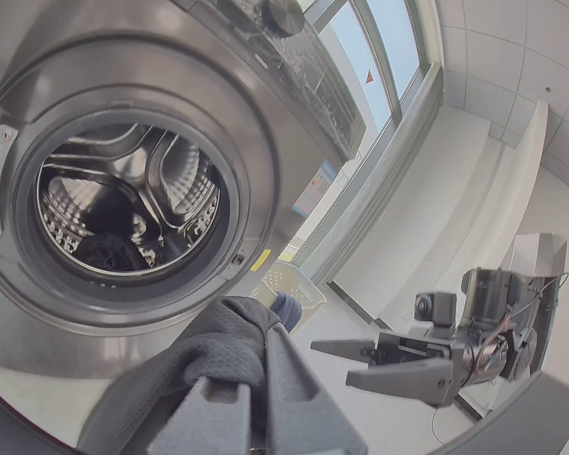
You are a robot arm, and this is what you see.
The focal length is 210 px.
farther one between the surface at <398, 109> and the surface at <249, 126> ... surface at <398, 109>
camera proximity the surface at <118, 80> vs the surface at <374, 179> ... surface at <118, 80>
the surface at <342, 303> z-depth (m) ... 2.3
